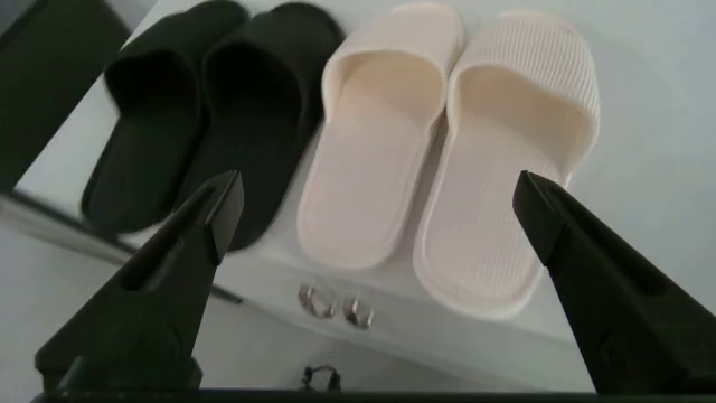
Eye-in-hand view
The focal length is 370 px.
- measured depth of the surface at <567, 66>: 240 millimetres.
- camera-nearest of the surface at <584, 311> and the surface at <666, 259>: The surface at <584, 311>.
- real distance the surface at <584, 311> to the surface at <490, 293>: 144 millimetres.
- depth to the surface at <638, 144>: 269 millimetres.
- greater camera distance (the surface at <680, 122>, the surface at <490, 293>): The surface at <680, 122>.
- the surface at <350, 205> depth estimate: 271 millimetres.
